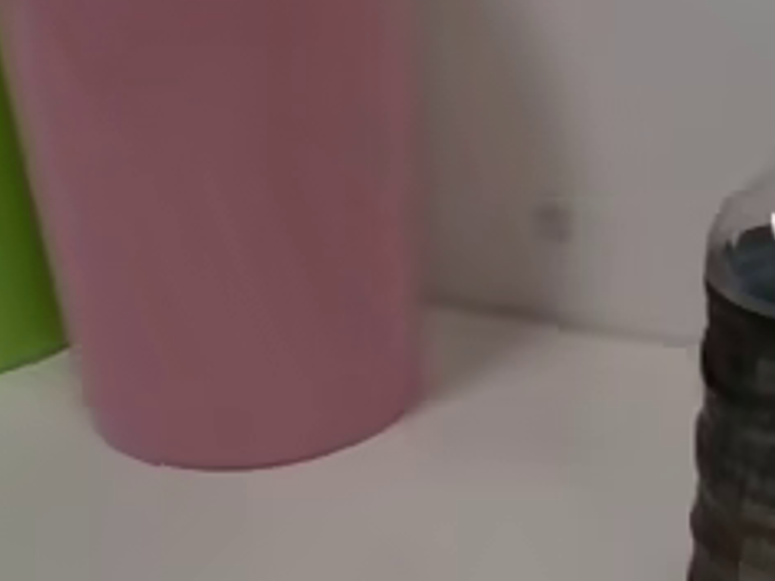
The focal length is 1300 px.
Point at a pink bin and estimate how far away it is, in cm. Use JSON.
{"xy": [211, 83], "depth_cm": 42.2}
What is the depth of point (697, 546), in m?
0.378
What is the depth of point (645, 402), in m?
0.519
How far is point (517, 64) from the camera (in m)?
0.542
